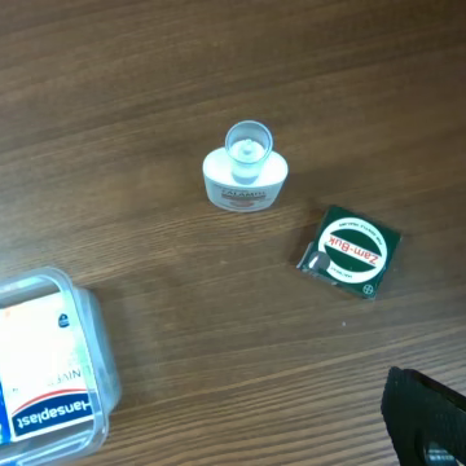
If a robot used the small white-capped bottle @ x=244, y=167's position as its estimate of where the dark green square Zam-Buk packet @ x=347, y=258 is, which way would that estimate be off in the image, right or left?
Answer:
left
If a spotlight sweeping sideways lit the small white-capped bottle @ x=244, y=167 first and then the dark green square Zam-Buk packet @ x=347, y=258, which way was it moving, right or left?
Answer:
right
